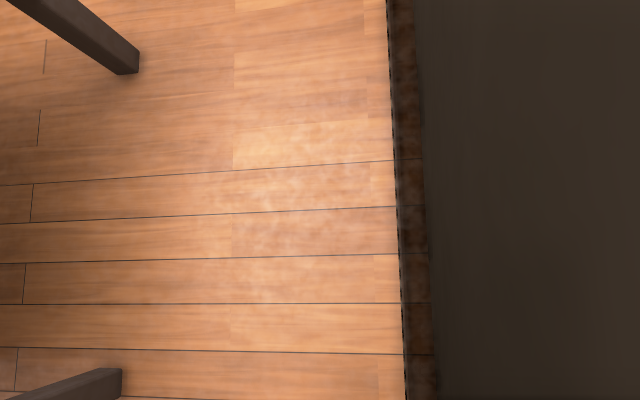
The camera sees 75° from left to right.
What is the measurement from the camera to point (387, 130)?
4.168 feet

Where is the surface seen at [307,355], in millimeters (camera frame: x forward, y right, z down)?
(1212, -37, 454)

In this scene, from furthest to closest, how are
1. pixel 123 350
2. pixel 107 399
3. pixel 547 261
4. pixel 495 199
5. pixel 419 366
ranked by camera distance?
pixel 123 350
pixel 107 399
pixel 419 366
pixel 495 199
pixel 547 261

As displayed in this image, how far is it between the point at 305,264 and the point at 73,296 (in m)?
0.801

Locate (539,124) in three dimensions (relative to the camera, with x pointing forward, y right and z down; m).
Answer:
(0.231, 0.122, -0.042)

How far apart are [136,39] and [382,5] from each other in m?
0.880

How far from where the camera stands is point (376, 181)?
49.32 inches

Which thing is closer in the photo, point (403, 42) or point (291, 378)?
point (291, 378)

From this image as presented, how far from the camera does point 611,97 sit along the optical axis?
154 mm

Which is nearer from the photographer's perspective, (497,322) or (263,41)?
(497,322)

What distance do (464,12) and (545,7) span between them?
250 millimetres

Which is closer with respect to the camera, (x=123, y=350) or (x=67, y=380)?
(x=67, y=380)

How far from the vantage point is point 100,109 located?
4.856ft

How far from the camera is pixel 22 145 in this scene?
4.987 ft

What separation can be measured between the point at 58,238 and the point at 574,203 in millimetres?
1611

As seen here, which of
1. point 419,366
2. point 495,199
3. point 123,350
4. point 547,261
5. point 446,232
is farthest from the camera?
point 123,350

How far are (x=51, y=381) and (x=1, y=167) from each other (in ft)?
2.586

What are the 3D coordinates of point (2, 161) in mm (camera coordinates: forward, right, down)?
(1526, -1168, -142)

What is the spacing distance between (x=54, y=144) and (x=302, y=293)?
3.459 feet

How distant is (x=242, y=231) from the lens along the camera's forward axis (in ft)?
4.293

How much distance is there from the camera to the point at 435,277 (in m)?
0.980

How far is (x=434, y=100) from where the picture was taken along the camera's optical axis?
2.619 feet

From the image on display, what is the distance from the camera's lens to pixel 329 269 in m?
1.238
